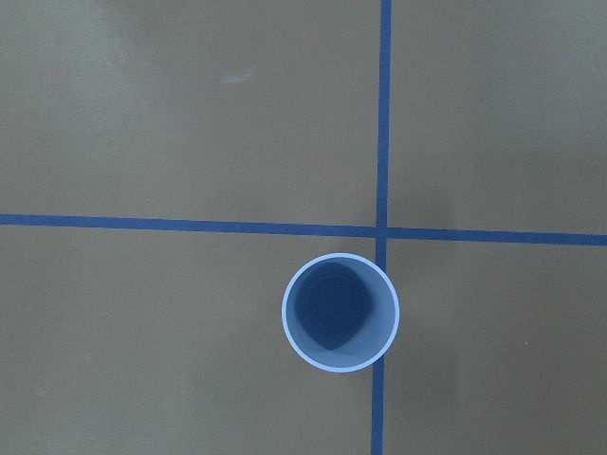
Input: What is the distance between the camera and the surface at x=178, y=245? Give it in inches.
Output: Depth: 16.0 in.
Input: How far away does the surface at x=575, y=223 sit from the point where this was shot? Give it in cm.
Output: Its depth is about 40.2 cm.
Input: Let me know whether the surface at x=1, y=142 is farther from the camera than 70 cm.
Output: No
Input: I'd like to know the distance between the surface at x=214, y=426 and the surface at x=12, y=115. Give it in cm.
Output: Looks like 34.9 cm.
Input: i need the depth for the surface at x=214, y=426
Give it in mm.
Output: Around 393 mm.
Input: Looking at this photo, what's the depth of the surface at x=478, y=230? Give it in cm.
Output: That's 40.2 cm.
